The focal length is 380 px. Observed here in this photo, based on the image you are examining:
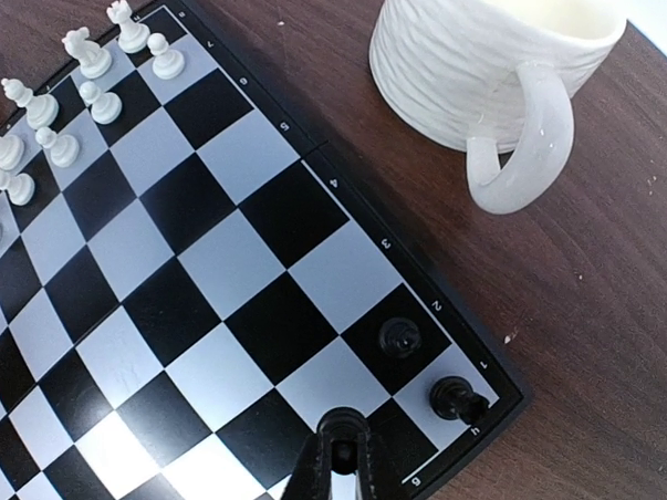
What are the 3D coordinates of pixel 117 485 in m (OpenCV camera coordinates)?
(-0.094, 0.102, 0.122)

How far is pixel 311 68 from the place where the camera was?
0.579 ft

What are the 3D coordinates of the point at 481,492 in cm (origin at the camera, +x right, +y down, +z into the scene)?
(7.1, 11.6, 14.4)

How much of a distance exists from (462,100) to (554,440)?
167 millimetres

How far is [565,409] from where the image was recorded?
0.152 m

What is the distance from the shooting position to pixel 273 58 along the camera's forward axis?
177mm

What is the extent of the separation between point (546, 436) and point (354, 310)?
120 millimetres

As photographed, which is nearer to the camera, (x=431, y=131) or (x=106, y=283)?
(x=106, y=283)

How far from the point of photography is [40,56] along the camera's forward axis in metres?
0.174

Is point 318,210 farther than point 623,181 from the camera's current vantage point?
No

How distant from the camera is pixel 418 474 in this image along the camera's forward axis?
130 mm

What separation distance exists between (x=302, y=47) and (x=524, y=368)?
0.197 meters

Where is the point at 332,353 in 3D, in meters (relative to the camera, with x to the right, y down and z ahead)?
(0.000, 0.039, 0.137)

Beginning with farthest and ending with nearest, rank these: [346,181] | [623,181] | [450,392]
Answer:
[623,181] → [346,181] → [450,392]

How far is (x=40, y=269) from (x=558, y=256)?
249 mm

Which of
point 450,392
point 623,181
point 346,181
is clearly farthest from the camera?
point 623,181

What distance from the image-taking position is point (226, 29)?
7.07 inches

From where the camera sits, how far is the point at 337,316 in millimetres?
140

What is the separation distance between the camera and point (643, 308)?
16.3 centimetres

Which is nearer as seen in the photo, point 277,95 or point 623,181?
point 277,95

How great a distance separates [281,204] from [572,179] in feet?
0.505

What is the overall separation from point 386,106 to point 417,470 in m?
0.165

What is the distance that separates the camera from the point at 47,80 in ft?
0.503
